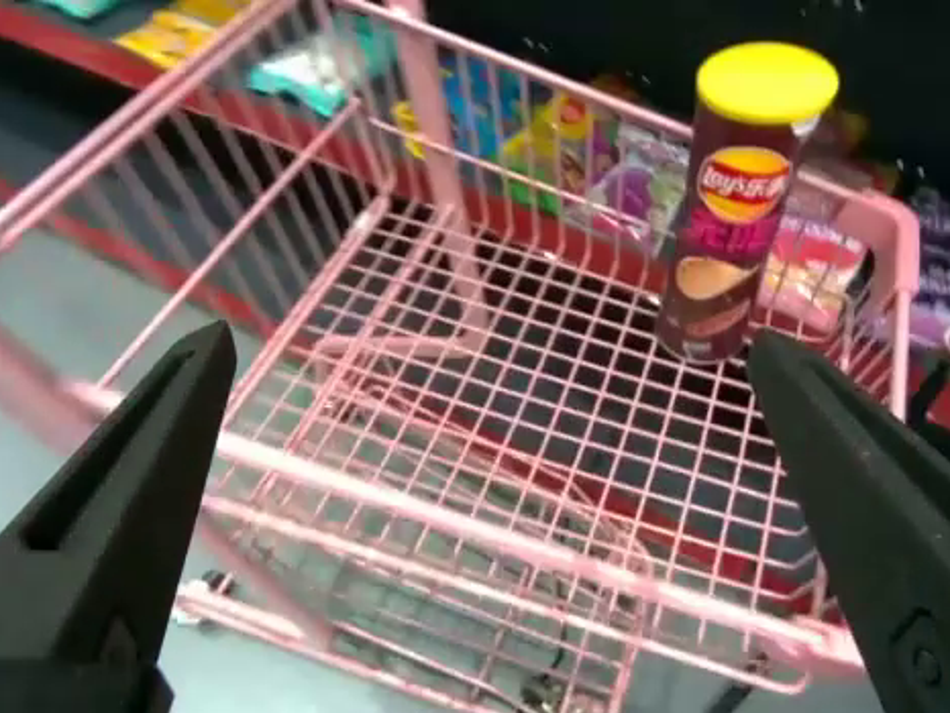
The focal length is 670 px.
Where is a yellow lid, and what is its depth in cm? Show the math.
Location: (765, 86)
Edges: (696, 83), (838, 83)
Size in pixels = 838 - 696 = 142 px
Real size: about 7.2 cm
Depth = focal length * real size / size in pixels = 670 * 7.2 / 142 = 34.0 cm
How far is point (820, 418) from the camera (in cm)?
10.2
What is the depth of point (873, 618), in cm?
9.0
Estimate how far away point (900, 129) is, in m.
0.730
